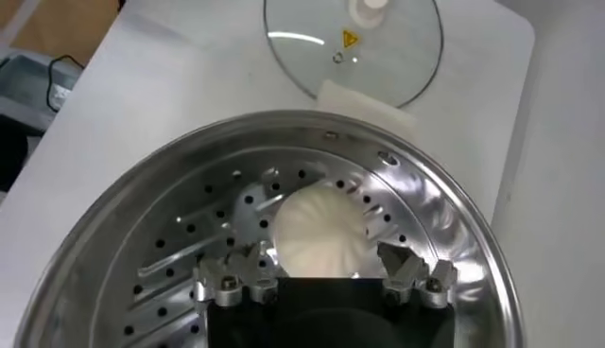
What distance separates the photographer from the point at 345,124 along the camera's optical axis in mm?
204

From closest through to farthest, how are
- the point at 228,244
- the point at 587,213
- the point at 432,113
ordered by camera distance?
the point at 228,244, the point at 587,213, the point at 432,113

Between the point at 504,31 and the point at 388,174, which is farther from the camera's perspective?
the point at 504,31

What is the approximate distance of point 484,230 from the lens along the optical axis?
212 mm

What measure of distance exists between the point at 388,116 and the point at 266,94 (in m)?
0.229

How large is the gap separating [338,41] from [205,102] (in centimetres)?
20.8

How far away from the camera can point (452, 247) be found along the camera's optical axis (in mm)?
245

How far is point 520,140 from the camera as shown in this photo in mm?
503

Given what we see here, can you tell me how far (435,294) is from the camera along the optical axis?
0.485 ft

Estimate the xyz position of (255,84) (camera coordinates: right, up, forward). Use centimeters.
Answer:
(-6.9, 12.4, 42.2)

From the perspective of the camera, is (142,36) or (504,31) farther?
(504,31)

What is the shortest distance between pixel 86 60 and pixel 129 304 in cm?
108.8

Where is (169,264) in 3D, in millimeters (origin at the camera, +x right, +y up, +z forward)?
(-103, -67, 232)

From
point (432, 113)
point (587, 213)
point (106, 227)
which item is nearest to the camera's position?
point (106, 227)

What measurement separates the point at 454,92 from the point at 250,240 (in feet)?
1.363

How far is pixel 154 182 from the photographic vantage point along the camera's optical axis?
0.196 metres

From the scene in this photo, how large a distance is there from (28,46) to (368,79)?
44.30 inches

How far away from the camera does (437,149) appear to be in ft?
1.534

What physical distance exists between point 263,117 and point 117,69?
0.302 m

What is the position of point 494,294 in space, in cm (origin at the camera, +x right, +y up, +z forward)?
(13.1, -8.3, 21.3)

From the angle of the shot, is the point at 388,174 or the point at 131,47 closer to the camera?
the point at 388,174

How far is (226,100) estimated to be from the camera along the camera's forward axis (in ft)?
1.343

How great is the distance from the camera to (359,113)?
0.233 m
